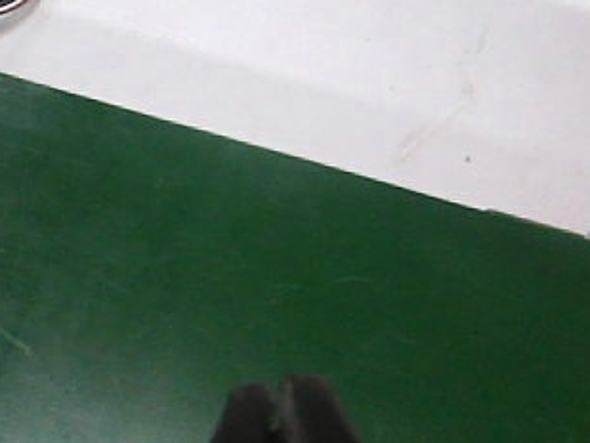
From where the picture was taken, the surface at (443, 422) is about 26.9 cm away.
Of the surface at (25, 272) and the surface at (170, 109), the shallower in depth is the surface at (25, 272).
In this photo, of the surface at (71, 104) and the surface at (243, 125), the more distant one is the surface at (243, 125).
